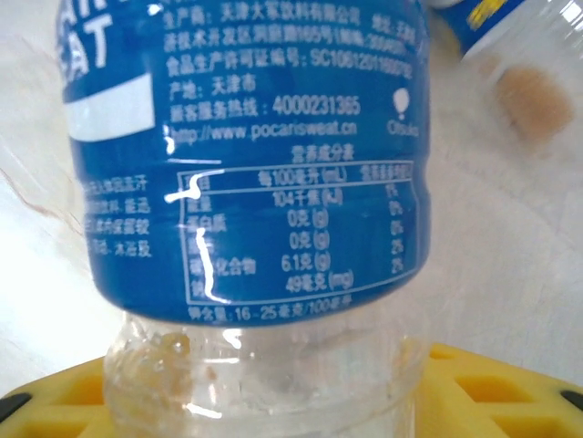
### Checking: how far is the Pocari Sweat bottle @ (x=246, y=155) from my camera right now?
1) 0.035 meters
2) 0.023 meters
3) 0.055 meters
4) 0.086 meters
3) 0.055 meters

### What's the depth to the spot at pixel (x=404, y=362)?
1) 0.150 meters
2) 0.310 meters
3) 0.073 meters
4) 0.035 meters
3) 0.073 meters

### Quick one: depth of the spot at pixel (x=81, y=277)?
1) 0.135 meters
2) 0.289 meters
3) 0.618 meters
1) 0.135 meters

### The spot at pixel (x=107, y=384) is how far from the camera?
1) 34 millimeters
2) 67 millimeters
2) 67 millimeters

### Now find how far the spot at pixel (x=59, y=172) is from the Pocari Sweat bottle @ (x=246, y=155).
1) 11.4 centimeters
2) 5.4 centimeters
1) 11.4 centimeters

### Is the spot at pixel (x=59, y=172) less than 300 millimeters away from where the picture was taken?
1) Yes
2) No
1) Yes

